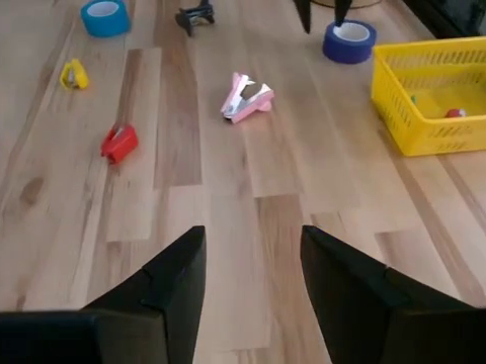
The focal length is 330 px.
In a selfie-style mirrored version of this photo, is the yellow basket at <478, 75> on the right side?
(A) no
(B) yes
A
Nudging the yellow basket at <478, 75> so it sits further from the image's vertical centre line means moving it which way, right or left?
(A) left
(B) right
B
